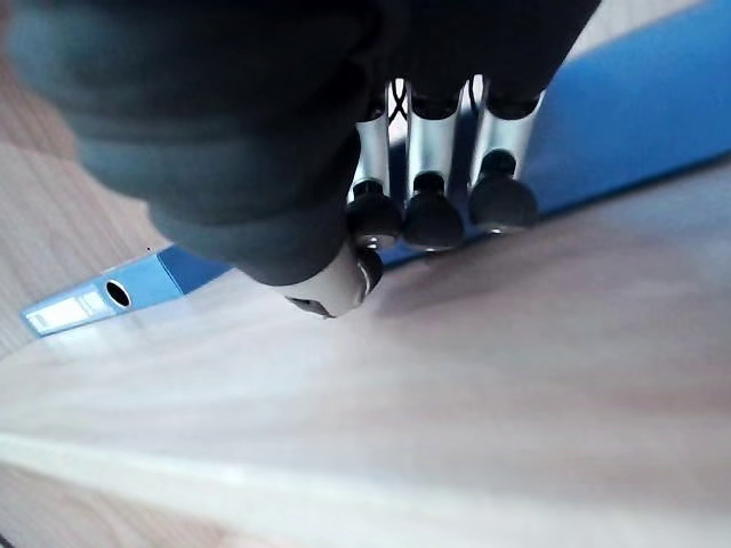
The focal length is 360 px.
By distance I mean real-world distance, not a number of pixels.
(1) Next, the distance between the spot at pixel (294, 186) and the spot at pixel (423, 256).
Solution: Around 10.3 cm.
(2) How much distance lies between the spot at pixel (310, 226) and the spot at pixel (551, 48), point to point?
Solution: approx 6.0 cm
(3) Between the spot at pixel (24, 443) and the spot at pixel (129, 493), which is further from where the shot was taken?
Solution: It's the spot at pixel (24, 443).
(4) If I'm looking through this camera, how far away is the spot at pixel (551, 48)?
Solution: 7.2 cm.
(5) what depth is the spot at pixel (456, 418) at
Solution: The depth is 7.2 cm.
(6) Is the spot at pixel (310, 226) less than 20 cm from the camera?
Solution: yes
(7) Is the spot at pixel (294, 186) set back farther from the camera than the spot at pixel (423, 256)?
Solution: no
